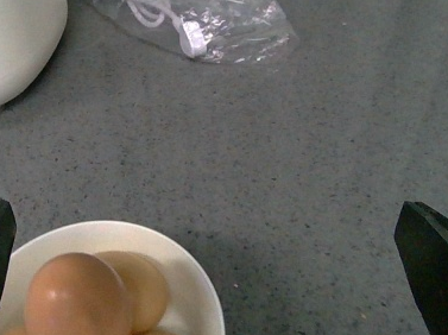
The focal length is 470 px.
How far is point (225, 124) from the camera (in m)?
0.379
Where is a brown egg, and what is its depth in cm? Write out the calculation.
Position in the image: (79, 313)
Opposite edges: (25, 315), (131, 315)
Span in pixels = 131 - 25 = 106 px
Actual span ~ 4.2 cm
Distance = focal length * actual span / span in pixels = 470 * 4.2 / 106 = 18.6 cm
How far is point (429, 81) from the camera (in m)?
0.405
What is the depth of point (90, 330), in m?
0.181
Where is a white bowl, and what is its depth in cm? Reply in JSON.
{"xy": [193, 316], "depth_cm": 22.3}
